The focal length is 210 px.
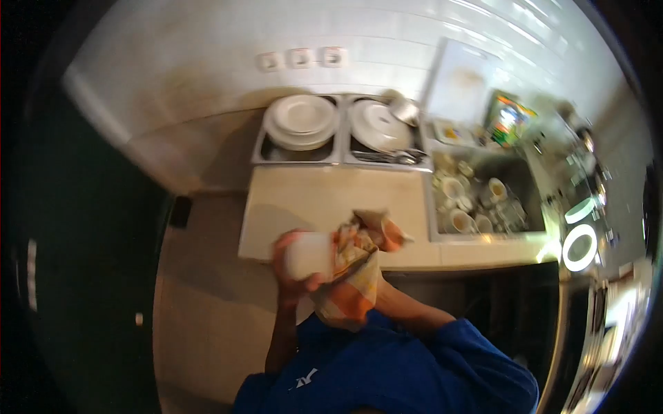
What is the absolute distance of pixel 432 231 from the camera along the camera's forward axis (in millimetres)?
557

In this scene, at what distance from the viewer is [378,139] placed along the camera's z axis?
60.0cm

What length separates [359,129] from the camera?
2.003 ft

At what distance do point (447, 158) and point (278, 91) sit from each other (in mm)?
753

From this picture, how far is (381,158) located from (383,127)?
0.115m

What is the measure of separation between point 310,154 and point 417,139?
14.75 inches

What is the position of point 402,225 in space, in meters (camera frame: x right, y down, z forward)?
(0.178, 0.034, 0.539)

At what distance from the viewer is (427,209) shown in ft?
1.852

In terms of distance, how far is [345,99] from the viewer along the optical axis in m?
0.674

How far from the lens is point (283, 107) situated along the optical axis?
1.967 feet

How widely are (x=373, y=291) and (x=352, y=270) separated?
4.8cm

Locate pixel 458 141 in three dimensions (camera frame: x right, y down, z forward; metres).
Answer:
(0.439, -0.254, 0.634)

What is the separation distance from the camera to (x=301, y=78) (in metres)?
0.627

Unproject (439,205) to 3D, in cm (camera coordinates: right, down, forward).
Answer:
(36.0, -2.5, 67.4)

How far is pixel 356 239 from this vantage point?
13.06 inches

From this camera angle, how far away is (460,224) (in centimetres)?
61.4
